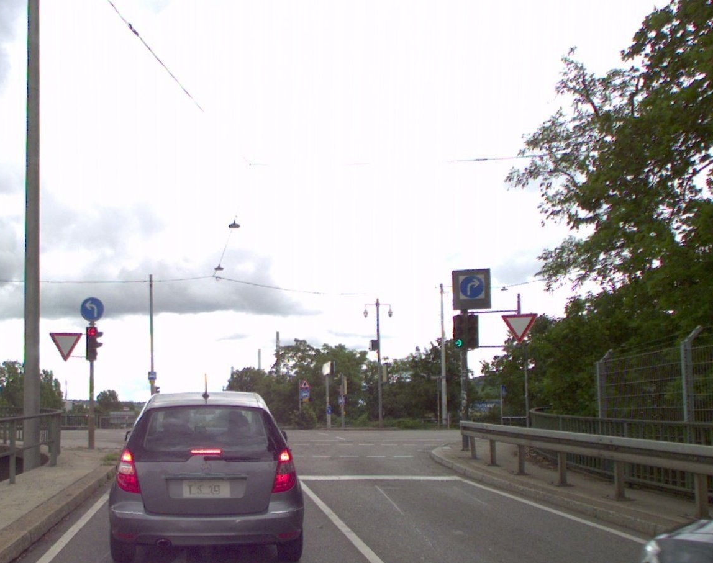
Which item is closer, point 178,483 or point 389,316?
point 178,483

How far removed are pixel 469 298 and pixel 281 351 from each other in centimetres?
6174

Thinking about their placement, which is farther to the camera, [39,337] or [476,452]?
[476,452]

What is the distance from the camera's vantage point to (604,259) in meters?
22.8

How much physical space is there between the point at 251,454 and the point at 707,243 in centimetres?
985

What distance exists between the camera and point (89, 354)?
14.0 metres

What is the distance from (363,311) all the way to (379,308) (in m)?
0.85

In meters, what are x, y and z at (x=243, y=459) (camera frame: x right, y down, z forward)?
(-0.95, 1.49, 4.94)

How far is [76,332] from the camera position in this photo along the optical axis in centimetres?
1423

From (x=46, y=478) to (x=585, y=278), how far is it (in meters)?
17.1

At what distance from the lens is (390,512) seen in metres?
7.76

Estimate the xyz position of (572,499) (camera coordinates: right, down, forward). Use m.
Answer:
(2.76, 2.87, 8.51)

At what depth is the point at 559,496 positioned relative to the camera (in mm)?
8784

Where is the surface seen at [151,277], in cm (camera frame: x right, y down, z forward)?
(-1583, -57, 4526)

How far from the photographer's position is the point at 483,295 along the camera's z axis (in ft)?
54.6

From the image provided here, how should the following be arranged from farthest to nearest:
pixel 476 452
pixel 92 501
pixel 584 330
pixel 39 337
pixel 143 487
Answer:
pixel 584 330 > pixel 476 452 > pixel 39 337 > pixel 92 501 > pixel 143 487

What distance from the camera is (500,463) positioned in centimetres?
1268

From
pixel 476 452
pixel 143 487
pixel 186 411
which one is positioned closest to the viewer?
pixel 143 487

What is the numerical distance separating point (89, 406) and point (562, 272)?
1075 inches

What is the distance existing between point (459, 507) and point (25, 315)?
332 inches

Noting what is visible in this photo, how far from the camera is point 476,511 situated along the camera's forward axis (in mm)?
7985

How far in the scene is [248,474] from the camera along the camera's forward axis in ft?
16.0
